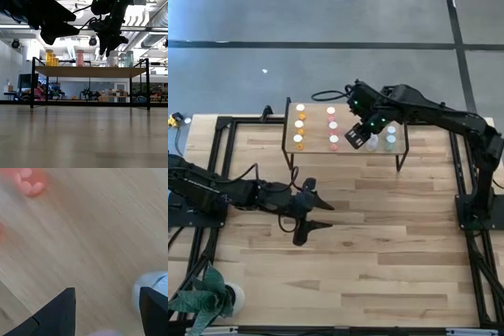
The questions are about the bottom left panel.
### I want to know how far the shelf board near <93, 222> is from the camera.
About 6.4 inches.

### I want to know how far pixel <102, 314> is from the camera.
About 6.3 inches.

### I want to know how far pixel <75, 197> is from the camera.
About 6.5 inches.

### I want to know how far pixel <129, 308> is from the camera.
About 6.2 inches.

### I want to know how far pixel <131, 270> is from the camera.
About 6.3 inches.

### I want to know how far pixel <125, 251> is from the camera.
About 6.4 inches.

